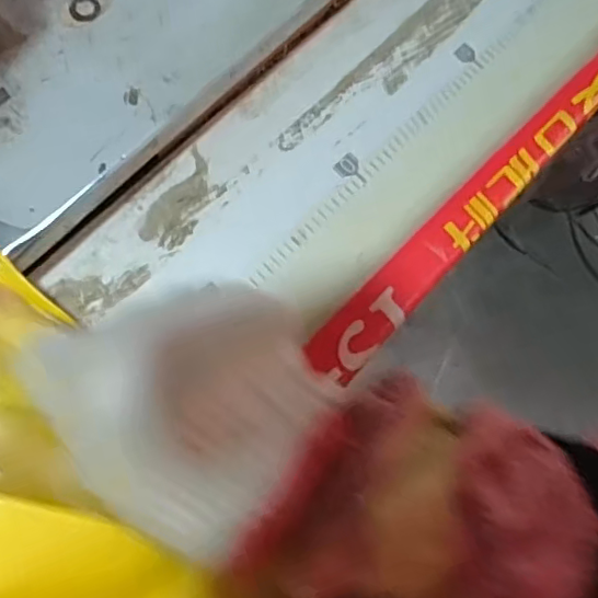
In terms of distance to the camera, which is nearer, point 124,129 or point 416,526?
point 416,526

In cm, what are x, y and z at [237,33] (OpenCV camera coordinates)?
(-2.9, -12.5, 28.6)

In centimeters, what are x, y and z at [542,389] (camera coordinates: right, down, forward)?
(41.6, 14.9, 115.3)

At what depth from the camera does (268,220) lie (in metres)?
0.324

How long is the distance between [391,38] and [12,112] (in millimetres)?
211

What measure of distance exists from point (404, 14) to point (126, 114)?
18.5 cm

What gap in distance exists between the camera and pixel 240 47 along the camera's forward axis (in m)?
0.286

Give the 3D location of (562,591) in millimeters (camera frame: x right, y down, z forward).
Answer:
(81, 90, 215)

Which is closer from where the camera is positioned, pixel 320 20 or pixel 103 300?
pixel 103 300

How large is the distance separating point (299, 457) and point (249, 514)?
2.3cm

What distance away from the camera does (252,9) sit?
0.289 metres

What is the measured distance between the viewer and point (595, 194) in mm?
1129

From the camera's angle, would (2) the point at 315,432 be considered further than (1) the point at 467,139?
No

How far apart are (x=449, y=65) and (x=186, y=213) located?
0.566 ft

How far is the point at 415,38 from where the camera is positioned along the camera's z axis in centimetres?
35.8

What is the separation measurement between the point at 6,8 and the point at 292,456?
0.234 m

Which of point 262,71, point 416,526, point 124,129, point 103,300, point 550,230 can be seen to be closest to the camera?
point 416,526

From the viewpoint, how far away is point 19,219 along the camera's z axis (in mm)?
255

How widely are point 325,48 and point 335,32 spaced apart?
0.043 feet

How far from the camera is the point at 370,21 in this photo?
1.174ft

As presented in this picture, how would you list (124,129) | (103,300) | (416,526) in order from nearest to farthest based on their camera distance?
(416,526) → (124,129) → (103,300)

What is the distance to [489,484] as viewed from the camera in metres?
0.215

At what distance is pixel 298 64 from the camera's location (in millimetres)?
346
